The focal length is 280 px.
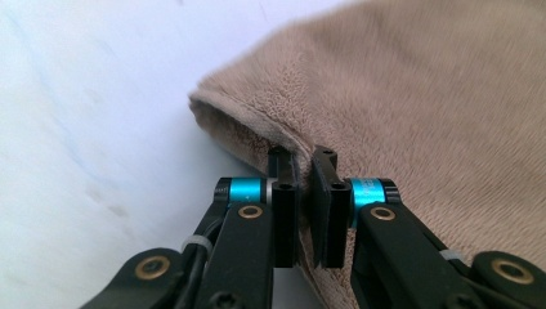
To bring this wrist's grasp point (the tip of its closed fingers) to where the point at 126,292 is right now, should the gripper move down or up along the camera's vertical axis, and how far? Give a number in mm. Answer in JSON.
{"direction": "down", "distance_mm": 18}

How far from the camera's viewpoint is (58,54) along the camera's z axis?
0.156 metres

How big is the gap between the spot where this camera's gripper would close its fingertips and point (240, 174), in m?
0.023

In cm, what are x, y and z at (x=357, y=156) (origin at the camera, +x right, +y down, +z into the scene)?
(3.4, 0.1, 11.2)

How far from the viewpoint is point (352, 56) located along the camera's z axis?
0.493 feet

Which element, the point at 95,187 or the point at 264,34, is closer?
the point at 95,187

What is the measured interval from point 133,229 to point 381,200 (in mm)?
98

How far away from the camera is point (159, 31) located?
16.9 centimetres

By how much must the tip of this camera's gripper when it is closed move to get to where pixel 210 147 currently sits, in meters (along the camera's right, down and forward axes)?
(-0.040, -0.011, 0.021)

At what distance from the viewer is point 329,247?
3.11 inches

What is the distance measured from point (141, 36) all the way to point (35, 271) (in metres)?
0.130

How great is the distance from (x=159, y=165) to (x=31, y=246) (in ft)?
0.186

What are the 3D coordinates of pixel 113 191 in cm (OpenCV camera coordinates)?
(-7.0, 1.6, 12.2)

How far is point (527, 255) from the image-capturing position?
95 mm

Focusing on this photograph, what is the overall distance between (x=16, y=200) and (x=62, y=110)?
1.86 inches

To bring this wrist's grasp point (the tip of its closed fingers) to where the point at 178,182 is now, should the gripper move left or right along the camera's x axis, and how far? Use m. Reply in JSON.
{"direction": "left", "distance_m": 0.052}

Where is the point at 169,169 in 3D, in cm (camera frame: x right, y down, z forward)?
(-4.8, 0.7, 12.8)

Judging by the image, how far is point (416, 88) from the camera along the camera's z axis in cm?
14.3

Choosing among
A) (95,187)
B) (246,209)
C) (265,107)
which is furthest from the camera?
(95,187)

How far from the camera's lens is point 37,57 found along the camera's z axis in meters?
0.155

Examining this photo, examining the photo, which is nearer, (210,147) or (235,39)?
(210,147)

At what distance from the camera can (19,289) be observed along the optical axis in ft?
0.340

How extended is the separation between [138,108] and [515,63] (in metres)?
0.213

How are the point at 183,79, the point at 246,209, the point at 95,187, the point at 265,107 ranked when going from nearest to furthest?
the point at 246,209 < the point at 265,107 < the point at 95,187 < the point at 183,79

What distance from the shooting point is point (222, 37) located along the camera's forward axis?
16.9 centimetres

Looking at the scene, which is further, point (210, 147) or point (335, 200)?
point (210, 147)
